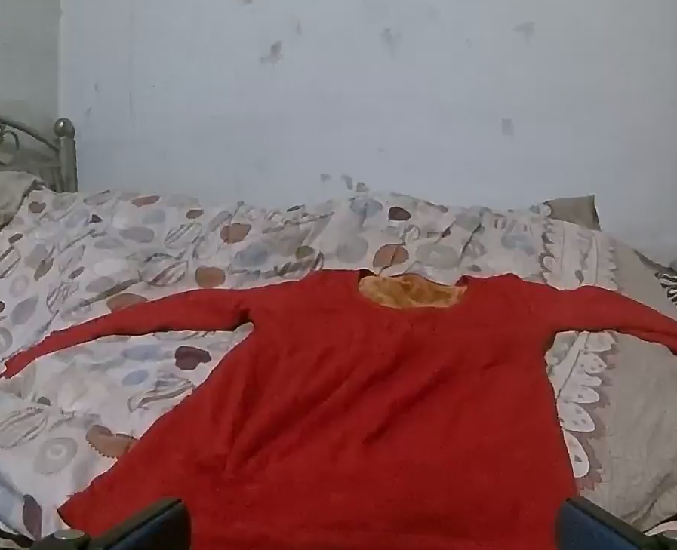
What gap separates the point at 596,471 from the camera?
338 mm

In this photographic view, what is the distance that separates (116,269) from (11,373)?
274 millimetres

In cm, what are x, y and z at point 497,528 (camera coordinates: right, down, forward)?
(9.5, 15.0, 30.4)

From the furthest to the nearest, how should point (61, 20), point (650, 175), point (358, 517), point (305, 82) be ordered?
point (61, 20) → point (305, 82) → point (650, 175) → point (358, 517)

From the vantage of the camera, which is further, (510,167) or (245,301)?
(510,167)

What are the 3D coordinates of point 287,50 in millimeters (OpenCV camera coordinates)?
(-183, -782, 1850)

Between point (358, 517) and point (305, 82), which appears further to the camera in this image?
point (305, 82)

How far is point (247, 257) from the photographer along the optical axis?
0.970m

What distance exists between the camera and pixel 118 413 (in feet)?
1.724

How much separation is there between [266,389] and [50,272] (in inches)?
26.31

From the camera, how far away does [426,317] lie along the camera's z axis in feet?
2.194

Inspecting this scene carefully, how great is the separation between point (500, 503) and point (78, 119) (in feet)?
7.547

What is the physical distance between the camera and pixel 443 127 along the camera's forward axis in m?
1.762

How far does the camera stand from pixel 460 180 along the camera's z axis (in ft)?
5.833

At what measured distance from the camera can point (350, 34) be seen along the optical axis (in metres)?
1.786

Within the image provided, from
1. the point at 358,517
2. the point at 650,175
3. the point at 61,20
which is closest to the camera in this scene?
the point at 358,517

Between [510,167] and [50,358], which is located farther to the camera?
[510,167]

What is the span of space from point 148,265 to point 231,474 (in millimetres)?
650

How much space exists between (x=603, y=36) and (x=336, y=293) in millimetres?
1409

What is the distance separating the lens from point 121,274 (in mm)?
901

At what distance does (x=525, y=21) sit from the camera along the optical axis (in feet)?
5.334

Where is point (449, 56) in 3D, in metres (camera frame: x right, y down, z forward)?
(0.344, -0.720, 1.715)

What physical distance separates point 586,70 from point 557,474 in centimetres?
162.9
